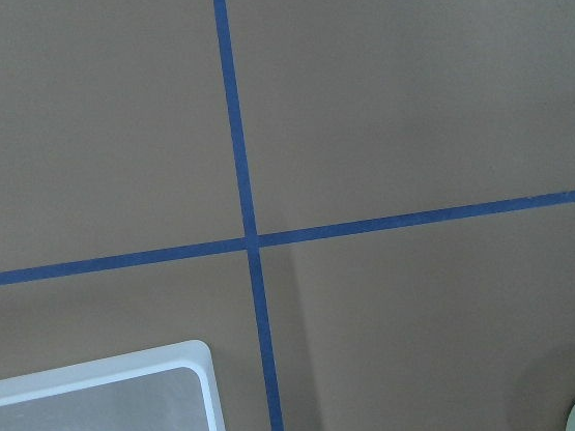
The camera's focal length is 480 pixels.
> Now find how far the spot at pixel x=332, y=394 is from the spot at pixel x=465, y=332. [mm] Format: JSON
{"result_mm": 121}
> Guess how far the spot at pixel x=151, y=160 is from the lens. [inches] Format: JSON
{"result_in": 15.1}
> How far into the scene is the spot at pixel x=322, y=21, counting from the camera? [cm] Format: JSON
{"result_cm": 39.9}
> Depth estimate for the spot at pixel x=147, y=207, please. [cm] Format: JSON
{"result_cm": 38.2}
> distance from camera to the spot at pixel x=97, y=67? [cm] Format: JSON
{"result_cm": 38.4}
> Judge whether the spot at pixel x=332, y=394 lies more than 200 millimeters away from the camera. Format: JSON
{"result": true}
